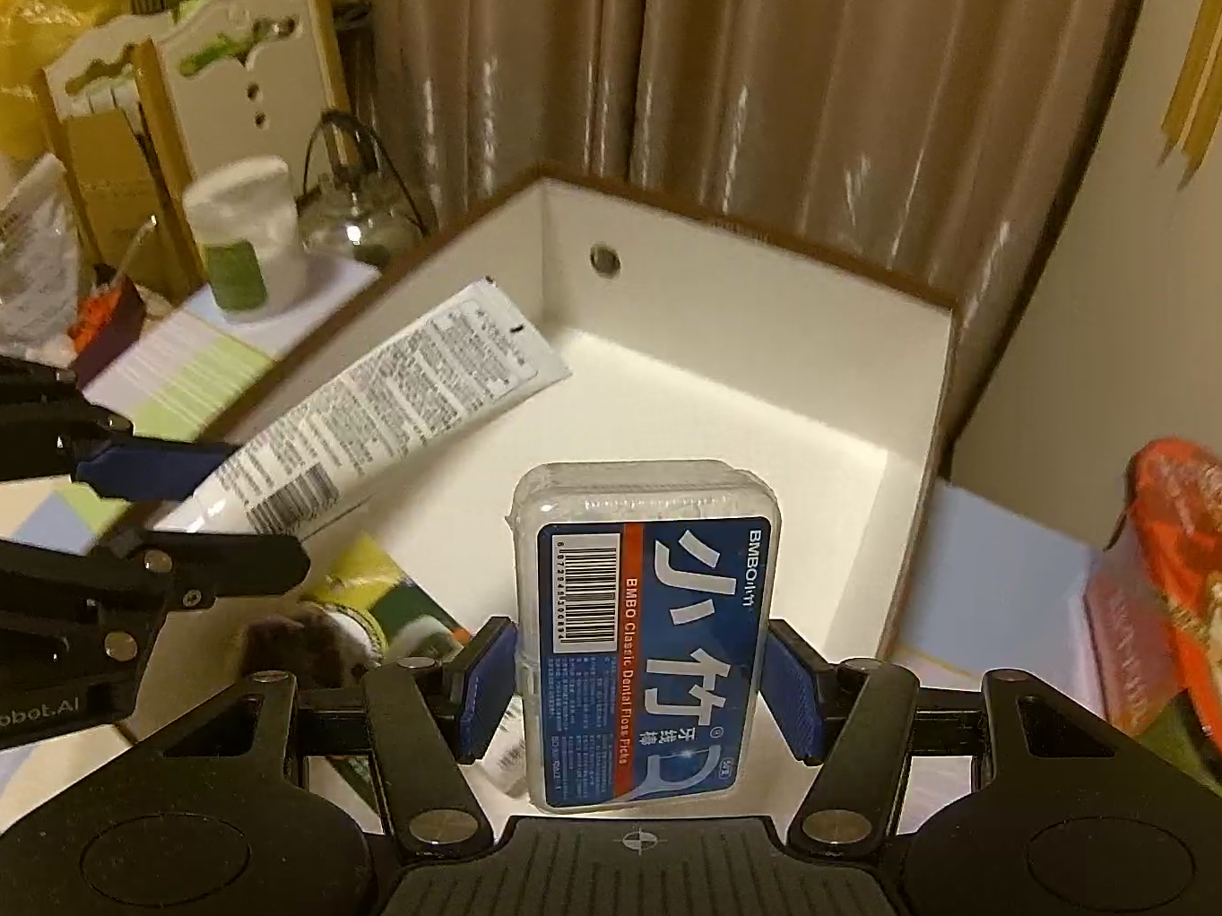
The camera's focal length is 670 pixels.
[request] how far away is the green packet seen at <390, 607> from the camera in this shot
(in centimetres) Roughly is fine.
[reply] 29 cm
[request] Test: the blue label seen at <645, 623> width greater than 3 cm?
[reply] yes
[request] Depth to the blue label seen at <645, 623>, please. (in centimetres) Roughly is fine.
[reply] 12 cm
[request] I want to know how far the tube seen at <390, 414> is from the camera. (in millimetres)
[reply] 174 mm
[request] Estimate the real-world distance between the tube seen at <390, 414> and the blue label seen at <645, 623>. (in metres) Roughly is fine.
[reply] 0.10 m
